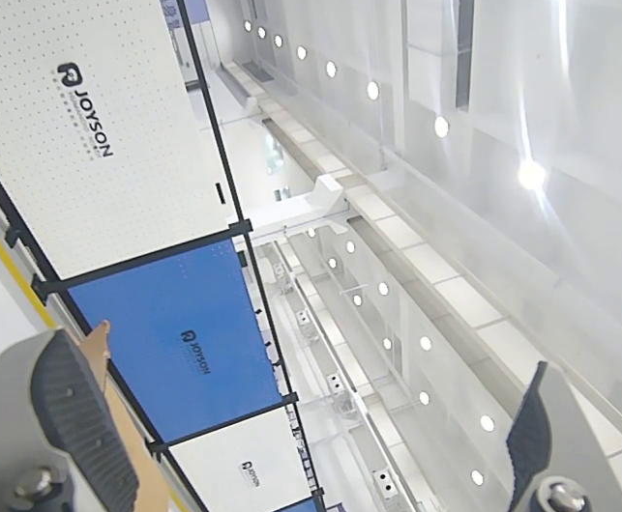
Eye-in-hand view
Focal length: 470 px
camera-to-surface at (171, 381) distance = 3.04 metres
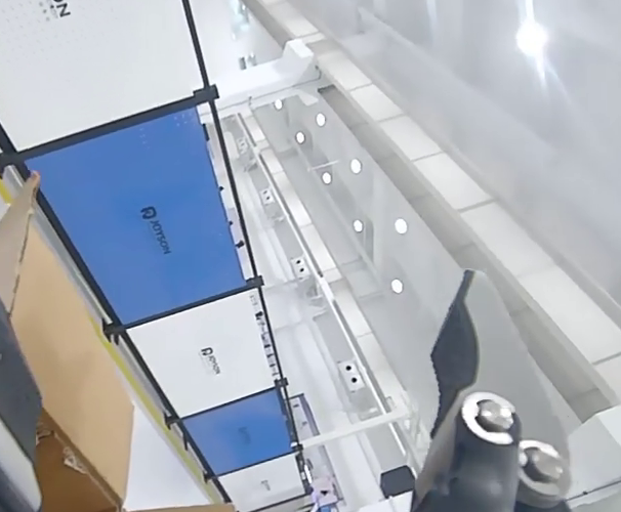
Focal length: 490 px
camera-to-surface at (187, 184) distance = 2.79 metres
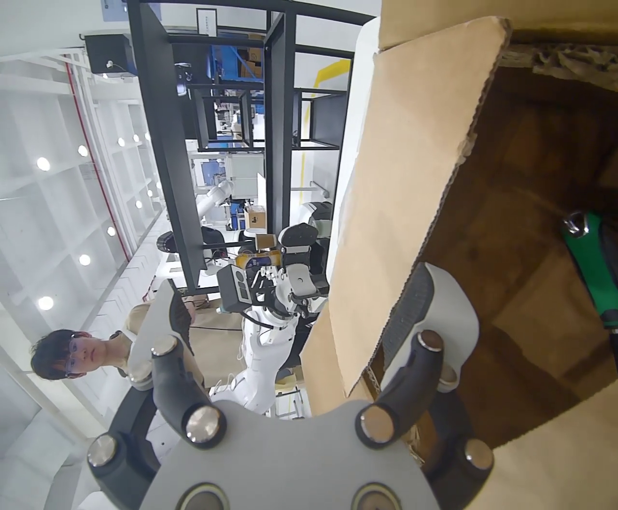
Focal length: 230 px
camera-to-surface at (259, 450) distance = 0.05 metres
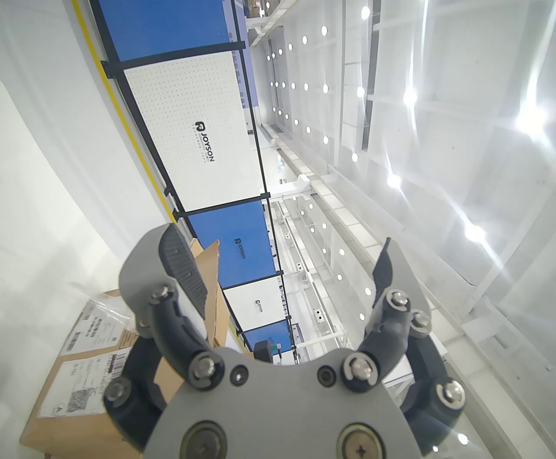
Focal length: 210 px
camera-to-surface at (97, 181) distance = 1.33 metres
